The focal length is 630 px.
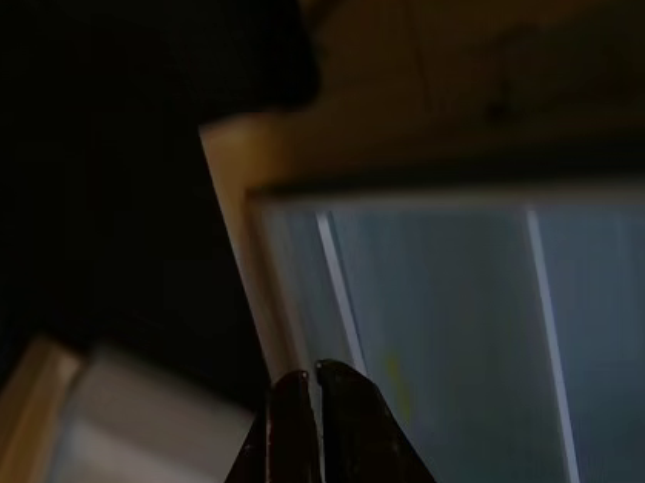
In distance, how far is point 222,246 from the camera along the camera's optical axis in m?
0.931

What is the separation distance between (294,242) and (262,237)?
5.28 inches

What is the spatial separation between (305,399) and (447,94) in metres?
0.995

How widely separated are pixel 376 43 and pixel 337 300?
0.470 m

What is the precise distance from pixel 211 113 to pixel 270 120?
8.9cm

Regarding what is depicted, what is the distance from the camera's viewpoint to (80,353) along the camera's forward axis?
34.47 inches

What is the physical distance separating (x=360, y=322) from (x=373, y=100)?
0.414m

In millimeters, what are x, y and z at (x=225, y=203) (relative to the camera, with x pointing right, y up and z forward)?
(-148, 57, 934)

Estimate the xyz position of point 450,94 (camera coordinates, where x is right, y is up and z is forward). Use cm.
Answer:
(20.3, 23.6, 103.7)

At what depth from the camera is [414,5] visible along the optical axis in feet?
3.331

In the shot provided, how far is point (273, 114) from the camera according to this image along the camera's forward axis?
3.113 feet

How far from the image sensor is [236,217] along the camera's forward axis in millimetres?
941

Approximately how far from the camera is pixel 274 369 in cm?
96.2

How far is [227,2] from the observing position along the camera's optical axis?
92.7 centimetres

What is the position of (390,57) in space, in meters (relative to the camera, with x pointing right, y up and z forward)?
(0.104, 0.289, 1.006)

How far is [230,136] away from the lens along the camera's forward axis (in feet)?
3.057

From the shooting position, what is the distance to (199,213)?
0.919 meters
